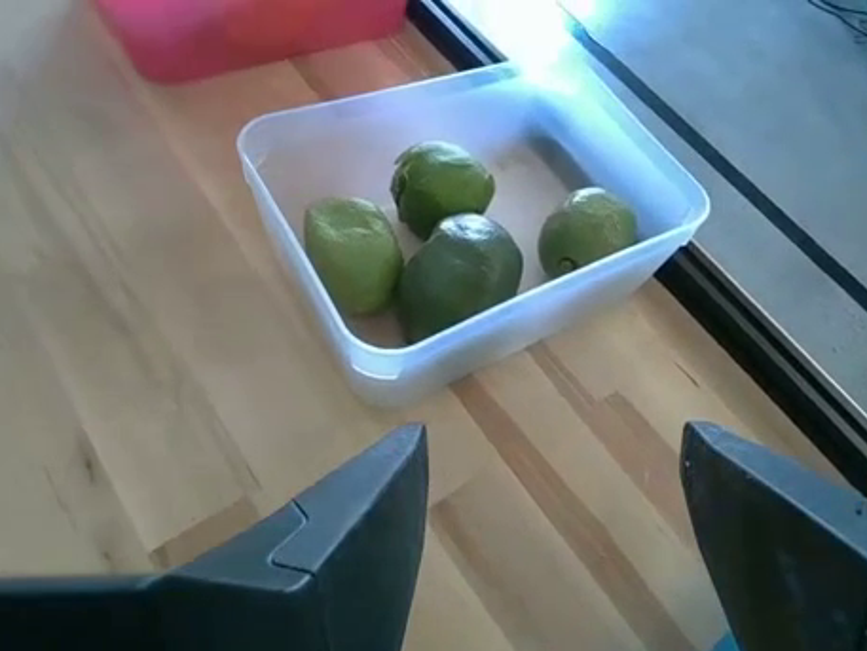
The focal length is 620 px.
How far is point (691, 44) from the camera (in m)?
2.157
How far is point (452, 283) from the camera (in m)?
0.260
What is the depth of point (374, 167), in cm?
30.8
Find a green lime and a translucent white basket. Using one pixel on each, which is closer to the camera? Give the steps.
Green lime: at (351, 245), depth: about 26.4 cm
Translucent white basket: at (541, 122), depth: about 35.1 cm
Depths: 26.4 < 35.1
Answer: green lime
